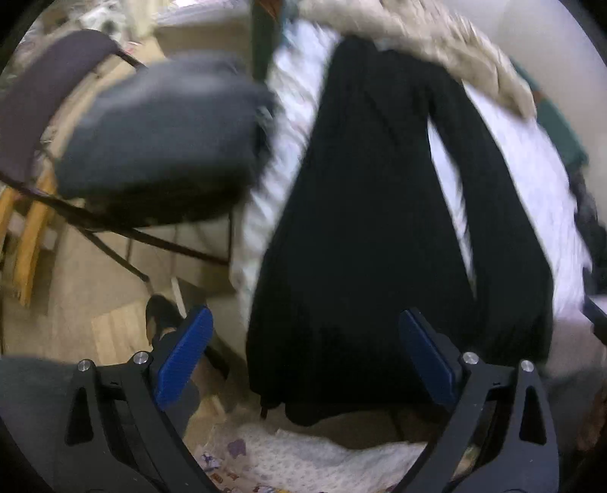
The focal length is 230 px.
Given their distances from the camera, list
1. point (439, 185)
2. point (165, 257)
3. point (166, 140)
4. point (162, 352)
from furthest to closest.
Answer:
point (165, 257) > point (439, 185) > point (166, 140) > point (162, 352)

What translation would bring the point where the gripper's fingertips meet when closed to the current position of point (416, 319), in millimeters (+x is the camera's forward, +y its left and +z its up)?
(-39, -51, 2)

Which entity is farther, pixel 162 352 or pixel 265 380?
pixel 265 380

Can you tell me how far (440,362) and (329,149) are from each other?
326 millimetres

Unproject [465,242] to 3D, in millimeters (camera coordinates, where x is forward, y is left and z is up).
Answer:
(323, -271, 5)

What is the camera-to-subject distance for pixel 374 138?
358mm

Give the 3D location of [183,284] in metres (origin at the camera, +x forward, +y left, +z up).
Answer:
(0.577, 0.329, -0.107)

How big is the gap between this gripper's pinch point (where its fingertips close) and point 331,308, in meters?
0.127

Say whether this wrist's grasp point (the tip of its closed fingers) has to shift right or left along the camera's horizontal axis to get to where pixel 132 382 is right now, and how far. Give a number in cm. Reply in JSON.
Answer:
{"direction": "left", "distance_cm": 5.5}

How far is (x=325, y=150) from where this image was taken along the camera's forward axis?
0.330 metres

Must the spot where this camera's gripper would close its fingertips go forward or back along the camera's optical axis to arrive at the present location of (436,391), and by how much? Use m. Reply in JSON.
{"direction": "back", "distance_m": 0.068}

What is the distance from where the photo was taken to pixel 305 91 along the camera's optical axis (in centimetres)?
39.4

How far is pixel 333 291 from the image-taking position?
0.838 feet

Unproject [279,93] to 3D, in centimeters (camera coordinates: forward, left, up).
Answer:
(38.0, 4.7, 29.2)

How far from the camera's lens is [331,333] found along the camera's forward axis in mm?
241

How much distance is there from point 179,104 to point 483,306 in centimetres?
53.4

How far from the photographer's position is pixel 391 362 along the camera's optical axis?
23.5cm

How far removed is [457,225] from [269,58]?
544mm

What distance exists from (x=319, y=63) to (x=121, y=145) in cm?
48.5

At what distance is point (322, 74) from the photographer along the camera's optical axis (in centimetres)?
43.7

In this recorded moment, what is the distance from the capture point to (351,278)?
0.264 m

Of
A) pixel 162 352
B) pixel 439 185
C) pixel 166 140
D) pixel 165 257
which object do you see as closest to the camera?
pixel 162 352

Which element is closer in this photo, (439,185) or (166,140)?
(166,140)

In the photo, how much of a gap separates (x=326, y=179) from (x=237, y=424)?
468mm

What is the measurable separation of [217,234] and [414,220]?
0.679m

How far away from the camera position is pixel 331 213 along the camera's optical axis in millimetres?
289
